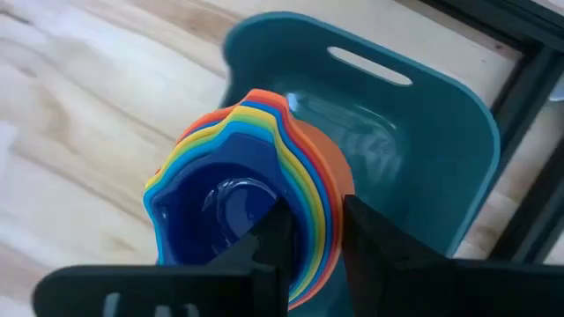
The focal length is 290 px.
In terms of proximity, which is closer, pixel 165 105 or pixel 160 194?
pixel 160 194

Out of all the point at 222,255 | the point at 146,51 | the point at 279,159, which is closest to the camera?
the point at 222,255

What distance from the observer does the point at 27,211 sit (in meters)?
0.248

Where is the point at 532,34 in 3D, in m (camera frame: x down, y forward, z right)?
(-0.088, 0.198, 0.172)

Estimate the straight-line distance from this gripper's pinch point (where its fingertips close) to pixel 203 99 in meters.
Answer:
0.160

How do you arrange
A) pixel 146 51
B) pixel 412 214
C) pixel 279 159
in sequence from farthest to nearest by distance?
pixel 146 51 → pixel 412 214 → pixel 279 159

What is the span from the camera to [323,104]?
0.222m

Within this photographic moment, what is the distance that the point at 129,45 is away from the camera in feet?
0.769

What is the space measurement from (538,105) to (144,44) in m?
0.298

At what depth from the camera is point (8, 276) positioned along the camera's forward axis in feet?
0.822

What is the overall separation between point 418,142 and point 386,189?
42mm

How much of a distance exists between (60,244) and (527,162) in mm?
380

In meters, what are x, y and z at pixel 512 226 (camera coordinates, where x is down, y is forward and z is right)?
(0.047, 0.205, 0.163)

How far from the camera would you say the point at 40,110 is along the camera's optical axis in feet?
0.797

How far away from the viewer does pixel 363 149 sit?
0.220m

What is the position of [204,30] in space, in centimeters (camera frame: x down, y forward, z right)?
(-10.5, 22.9, -6.6)

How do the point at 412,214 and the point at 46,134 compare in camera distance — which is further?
the point at 46,134

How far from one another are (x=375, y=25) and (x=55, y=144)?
0.283 m

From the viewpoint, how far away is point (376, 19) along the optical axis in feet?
0.715

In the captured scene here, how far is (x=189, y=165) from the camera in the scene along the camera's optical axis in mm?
100

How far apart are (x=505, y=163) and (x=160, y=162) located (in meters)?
0.260

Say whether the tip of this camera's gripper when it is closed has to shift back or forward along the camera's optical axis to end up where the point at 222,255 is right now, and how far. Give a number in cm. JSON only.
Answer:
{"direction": "back", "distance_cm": 4.6}

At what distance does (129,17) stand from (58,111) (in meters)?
0.101

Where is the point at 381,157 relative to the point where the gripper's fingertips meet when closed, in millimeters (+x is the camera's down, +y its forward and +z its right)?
(-22, 110, 62)

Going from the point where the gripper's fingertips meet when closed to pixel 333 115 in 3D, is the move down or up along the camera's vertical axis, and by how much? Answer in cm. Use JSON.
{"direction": "up", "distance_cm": 5.4}

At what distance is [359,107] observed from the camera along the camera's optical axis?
220mm

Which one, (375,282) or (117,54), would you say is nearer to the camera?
(375,282)
